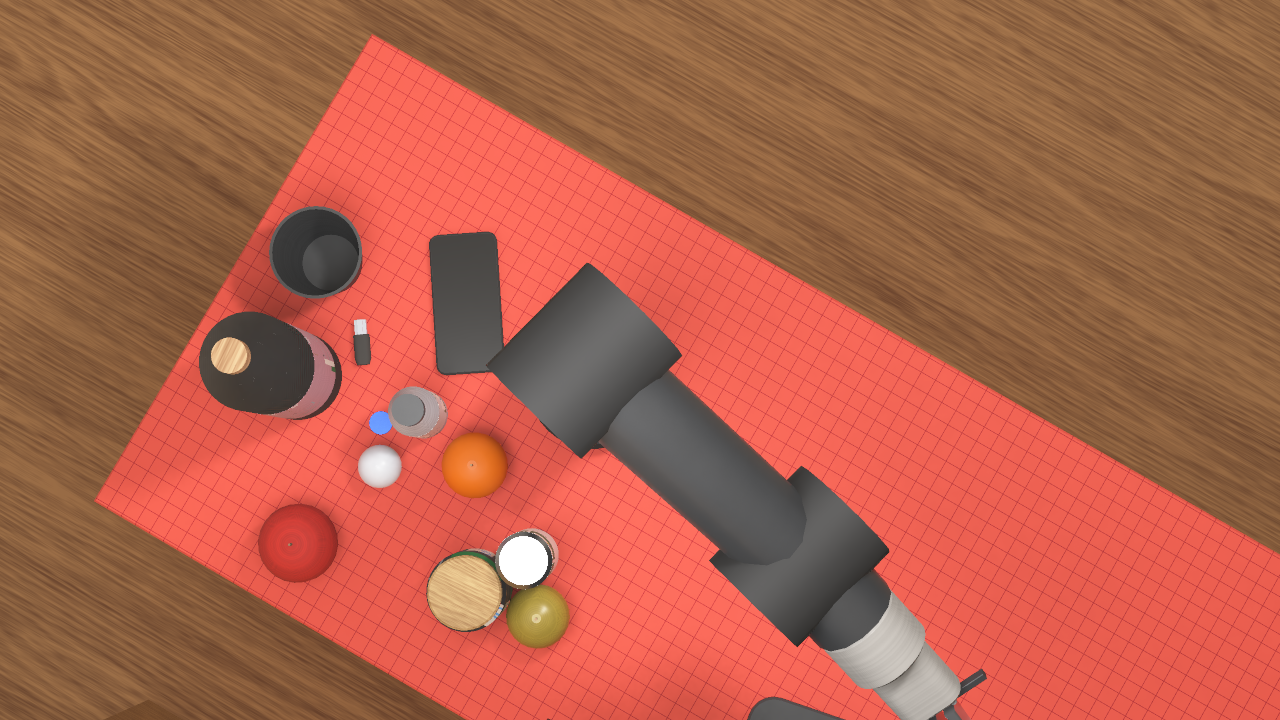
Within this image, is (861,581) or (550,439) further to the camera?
(550,439)

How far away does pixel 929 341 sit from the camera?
279.9 centimetres

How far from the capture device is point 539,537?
172.1 cm

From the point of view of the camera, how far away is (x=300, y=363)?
1.637 meters

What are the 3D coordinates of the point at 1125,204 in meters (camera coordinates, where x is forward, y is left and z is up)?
(2.812, -0.734, 0.235)

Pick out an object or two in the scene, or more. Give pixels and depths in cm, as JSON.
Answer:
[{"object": "phone", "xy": [465, 301], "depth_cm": 185.8}, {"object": "bottle", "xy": [269, 367], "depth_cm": 159.6}]

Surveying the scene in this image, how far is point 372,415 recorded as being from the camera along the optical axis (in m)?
1.857

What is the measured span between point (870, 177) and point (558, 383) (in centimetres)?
161.5

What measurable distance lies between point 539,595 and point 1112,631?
56.9cm

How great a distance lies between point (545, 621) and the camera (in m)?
1.790

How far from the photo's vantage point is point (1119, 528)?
185.0cm

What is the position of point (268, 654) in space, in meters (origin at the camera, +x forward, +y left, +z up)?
(2.772, 0.554, -0.439)

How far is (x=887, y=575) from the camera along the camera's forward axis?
6.063ft

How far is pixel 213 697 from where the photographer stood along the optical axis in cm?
276.8

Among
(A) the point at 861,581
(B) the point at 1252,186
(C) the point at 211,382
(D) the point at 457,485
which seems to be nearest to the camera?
(A) the point at 861,581

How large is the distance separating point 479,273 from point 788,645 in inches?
18.95

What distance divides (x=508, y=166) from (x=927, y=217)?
1.095 m
